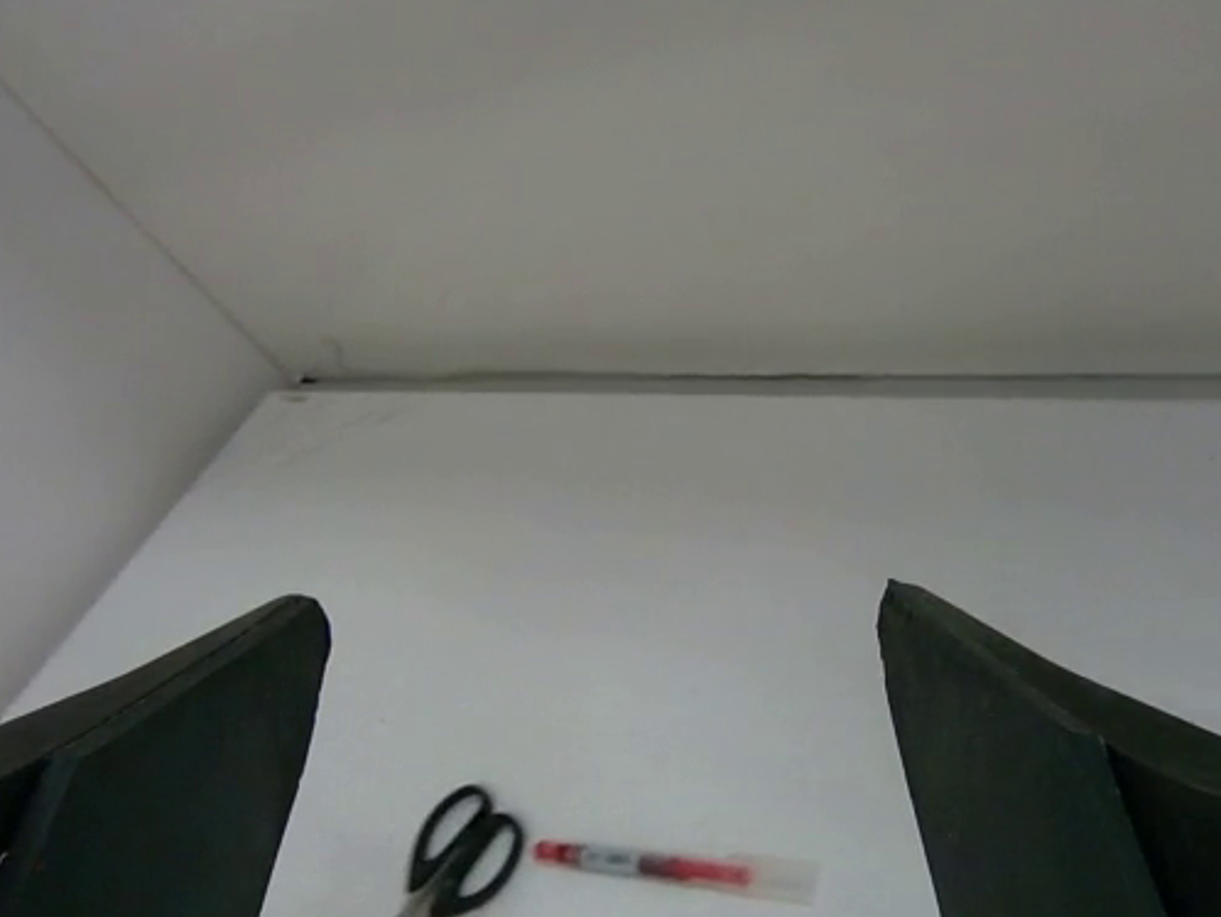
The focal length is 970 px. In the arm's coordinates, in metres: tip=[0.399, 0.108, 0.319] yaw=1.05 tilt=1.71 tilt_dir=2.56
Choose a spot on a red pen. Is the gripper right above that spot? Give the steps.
Red pen: pixel (668, 871)
Spot straight below the gripper: below the picture
Error right in the picture ≈ -0.108 m
Error up in the picture ≈ 0.111 m
Picture right, in the arm's axes = (cos(yaw), sin(yaw)) = (cos(1.05), sin(1.05)) = (0.498, 0.867)
Picture up, in the arm's axes = (-sin(yaw), cos(yaw)) = (-0.867, 0.498)
Move = error right · picture right + error up · picture up = -0.108 · (0.498, 0.867) + 0.111 · (-0.867, 0.498) = (-0.150, -0.038) m
Target = tip + move = (0.399, 0.108) + (-0.150, -0.038) = (0.249, 0.070) m
Length of the move = √((-0.150)² + (-0.038)²) = 0.155 m
Lined up (within 0.02 m)? 0.155 ≥ 0.02, so no
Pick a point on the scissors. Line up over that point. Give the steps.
Scissors: pixel (437, 886)
Spot straight below the gripper: below the picture
Error right in the picture ≈ -0.231 m
Error up in the picture ≈ 0.128 m
Picture right, in the arm's axes = (cos(yaw), sin(yaw)) = (cos(1.05), sin(1.05)) = (0.498, 0.867)
Picture up, in the arm's axes = (-sin(yaw), cos(yaw)) = (-0.867, 0.498)
Move = error right · picture right + error up · picture up = -0.231 · (0.498, 0.867) + 0.128 · (-0.867, 0.498) = (-0.226, -0.137) m
Target = tip + move = (0.399, 0.108) + (-0.226, -0.137) = (0.173, -0.029) m
Length of the move = √((-0.226)² + (-0.137)²) = 0.264 m
Lined up before the move (within 0.02 m)? 0.264 ≥ 0.02, so no
